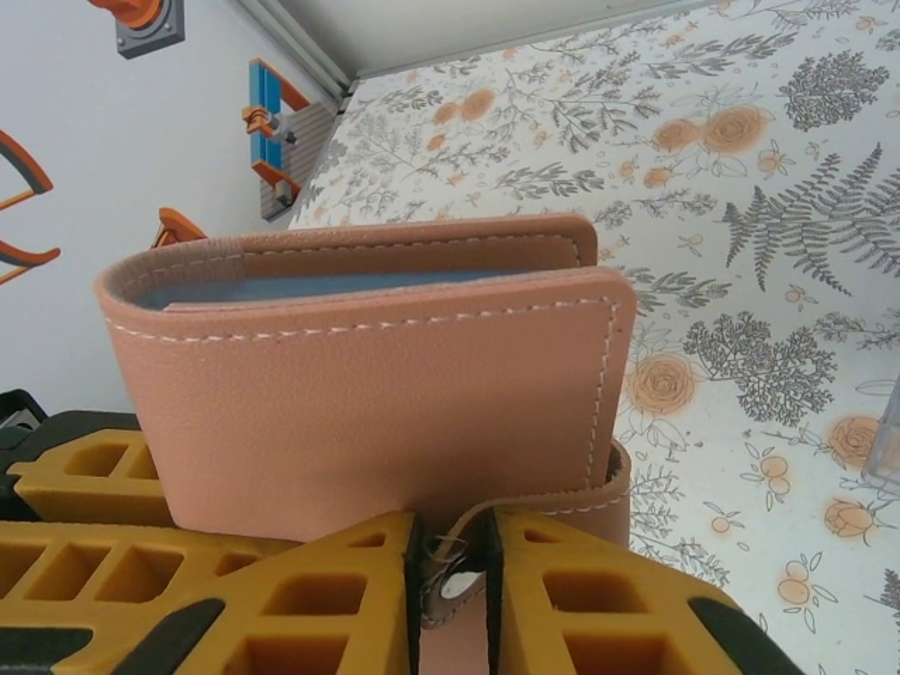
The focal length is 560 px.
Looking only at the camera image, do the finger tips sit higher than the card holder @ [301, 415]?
No.
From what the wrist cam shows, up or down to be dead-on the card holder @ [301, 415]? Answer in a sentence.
As shown by the wrist cam, the gripper reaches the card holder @ [301, 415] in aim by moving up.
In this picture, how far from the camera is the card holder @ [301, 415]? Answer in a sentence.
In camera coordinates, the card holder @ [301, 415] has a depth of 0.076 meters.
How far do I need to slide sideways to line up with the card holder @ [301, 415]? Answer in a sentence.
The left-right offset of the card holder @ [301, 415] with respect to the end effector is 0.021 meters to the left.
